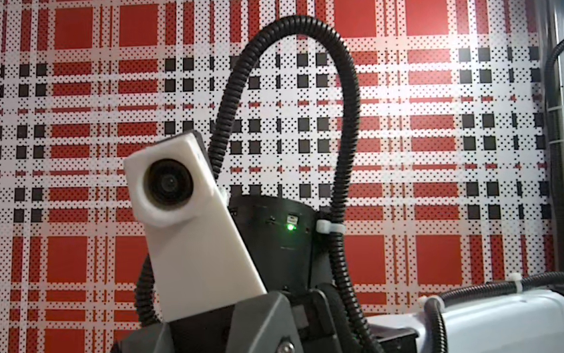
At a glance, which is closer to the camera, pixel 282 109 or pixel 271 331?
pixel 271 331

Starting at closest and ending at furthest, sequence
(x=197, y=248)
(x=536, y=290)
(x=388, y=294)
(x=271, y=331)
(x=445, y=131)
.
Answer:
(x=271, y=331), (x=197, y=248), (x=536, y=290), (x=388, y=294), (x=445, y=131)

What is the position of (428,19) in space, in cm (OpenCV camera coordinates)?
(22.5, -23.3, 80.9)

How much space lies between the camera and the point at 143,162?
0.593ft

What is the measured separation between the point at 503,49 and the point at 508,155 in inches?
6.27

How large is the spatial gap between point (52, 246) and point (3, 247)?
8.5 cm

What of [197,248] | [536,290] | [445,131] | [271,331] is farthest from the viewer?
[445,131]

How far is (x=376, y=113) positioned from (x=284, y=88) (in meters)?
0.15

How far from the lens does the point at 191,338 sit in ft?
0.61

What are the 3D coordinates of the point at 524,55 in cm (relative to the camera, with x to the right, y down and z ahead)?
(36.7, -17.4, 81.8)

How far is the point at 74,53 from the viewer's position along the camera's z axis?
0.73m

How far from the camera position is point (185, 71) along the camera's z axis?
750 mm

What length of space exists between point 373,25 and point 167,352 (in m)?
0.71

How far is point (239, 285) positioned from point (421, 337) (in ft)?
0.57

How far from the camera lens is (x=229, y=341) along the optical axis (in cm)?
15.3

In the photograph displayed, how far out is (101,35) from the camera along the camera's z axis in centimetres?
74.3

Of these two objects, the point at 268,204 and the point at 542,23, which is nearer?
the point at 268,204

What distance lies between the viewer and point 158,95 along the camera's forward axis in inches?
29.06

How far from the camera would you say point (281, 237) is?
27.2cm

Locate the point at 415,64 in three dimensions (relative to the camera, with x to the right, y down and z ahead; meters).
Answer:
(0.202, -0.164, 0.795)

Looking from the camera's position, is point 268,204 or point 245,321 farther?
point 268,204

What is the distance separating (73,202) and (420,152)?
56.4cm

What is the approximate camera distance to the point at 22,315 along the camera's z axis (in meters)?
0.66
